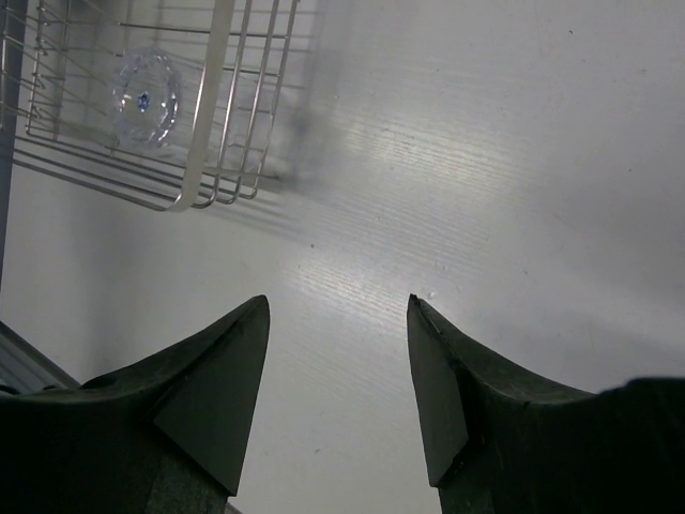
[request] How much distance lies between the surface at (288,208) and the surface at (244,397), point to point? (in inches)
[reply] approx. 10.4 inches
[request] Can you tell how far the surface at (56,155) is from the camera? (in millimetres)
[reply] approx. 530 millimetres
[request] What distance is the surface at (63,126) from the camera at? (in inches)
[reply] approx. 20.4 inches
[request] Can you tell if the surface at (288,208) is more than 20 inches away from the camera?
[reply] no
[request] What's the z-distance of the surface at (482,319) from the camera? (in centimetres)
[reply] approx. 29.5 centimetres
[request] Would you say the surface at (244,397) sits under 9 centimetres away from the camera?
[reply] no
